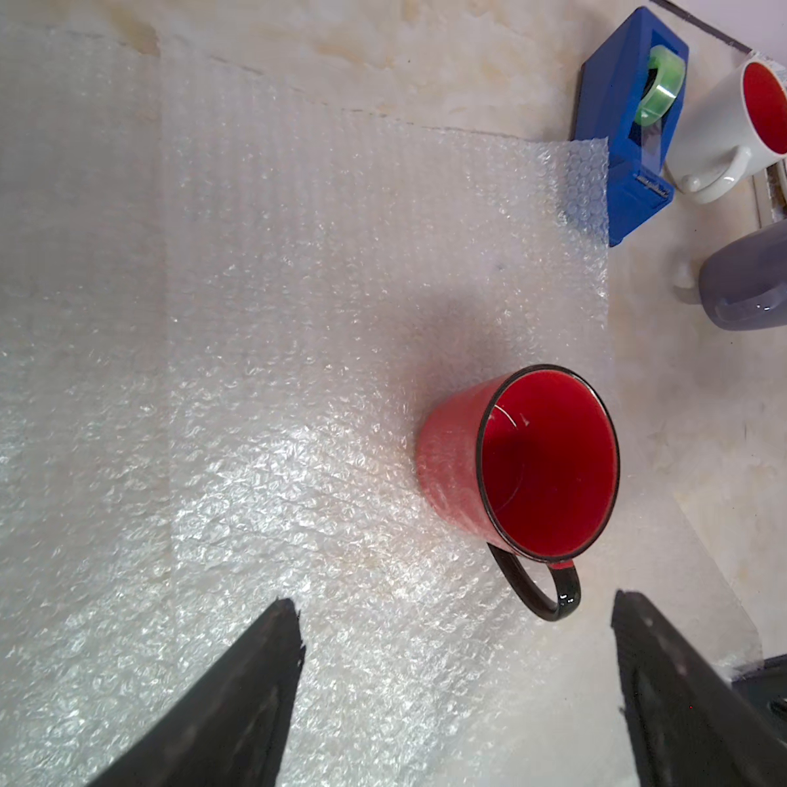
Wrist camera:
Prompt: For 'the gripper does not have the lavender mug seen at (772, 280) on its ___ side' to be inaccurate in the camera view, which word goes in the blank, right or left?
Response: right

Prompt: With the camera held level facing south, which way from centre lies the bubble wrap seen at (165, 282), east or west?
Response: east

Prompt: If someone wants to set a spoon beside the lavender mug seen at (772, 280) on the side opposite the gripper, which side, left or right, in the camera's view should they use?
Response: right

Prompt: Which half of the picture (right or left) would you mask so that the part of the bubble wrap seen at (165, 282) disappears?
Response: left

